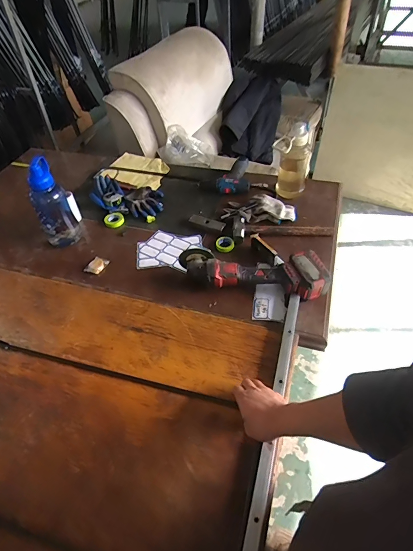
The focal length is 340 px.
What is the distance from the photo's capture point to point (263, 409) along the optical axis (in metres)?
0.62

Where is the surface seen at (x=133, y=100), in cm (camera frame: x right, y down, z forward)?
(-39.3, -94.4, 184.7)

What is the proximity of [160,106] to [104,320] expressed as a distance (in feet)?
4.61

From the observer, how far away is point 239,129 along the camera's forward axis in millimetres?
2304

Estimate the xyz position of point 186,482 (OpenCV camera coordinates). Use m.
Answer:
(-0.037, 0.395, 0.655)

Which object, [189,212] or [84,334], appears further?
[189,212]

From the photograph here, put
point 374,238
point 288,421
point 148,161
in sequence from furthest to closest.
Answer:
point 374,238 > point 148,161 > point 288,421

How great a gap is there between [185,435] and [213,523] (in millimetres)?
158

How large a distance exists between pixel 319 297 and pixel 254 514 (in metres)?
0.51

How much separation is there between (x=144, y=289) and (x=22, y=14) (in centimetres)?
220.6

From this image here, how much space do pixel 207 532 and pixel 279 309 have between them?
1.669 ft

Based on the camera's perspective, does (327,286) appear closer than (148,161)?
Yes

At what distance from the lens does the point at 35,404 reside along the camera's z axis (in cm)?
78.7

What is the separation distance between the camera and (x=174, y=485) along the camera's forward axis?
2.149ft

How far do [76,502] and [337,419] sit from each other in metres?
0.51

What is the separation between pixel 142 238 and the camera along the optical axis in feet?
3.74

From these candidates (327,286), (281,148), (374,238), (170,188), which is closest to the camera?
(327,286)

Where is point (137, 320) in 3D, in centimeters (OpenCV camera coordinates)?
(-18.3, 11.9, 91.3)

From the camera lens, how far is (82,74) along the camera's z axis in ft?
7.79

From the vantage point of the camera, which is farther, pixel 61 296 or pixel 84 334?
pixel 61 296

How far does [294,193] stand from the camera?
1188 mm

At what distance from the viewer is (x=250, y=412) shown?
63.2cm

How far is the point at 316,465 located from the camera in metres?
1.31
